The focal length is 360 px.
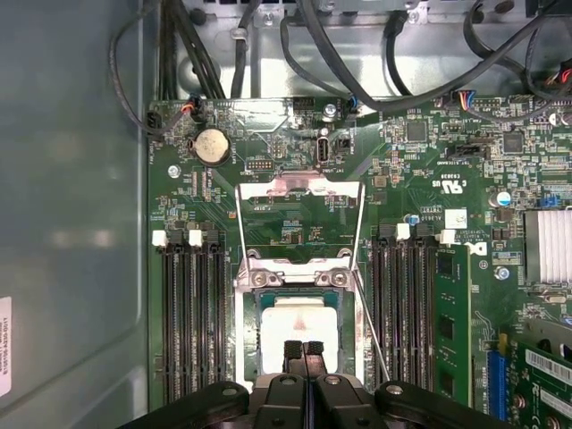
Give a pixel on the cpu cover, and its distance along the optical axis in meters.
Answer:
[299, 186], 0.210 meters

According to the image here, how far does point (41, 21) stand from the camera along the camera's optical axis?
0.123 metres

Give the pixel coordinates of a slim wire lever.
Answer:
[374, 336]

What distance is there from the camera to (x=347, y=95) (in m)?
0.190

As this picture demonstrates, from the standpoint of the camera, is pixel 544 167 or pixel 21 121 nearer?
pixel 21 121

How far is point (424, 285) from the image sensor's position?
0.676 ft

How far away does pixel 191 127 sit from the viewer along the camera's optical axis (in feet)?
0.706

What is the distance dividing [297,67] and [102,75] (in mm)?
111

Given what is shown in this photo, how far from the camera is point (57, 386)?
133 mm

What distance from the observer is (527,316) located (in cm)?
20.8

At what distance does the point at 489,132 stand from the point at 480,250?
0.071 m

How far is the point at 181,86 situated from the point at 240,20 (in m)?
0.057

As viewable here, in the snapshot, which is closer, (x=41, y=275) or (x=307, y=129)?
(x=41, y=275)

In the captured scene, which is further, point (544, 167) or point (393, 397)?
point (544, 167)

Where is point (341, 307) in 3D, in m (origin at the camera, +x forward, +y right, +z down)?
(0.207, 0.034, 0.052)

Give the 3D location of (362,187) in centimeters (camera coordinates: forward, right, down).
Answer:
(21.1, 4.7, -1.9)

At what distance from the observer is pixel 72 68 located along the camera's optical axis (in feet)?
0.468

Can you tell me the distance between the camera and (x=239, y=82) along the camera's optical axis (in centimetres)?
22.8

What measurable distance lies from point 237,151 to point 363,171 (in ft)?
0.251

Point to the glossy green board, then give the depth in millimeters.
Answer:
(420, 179), 212 millimeters
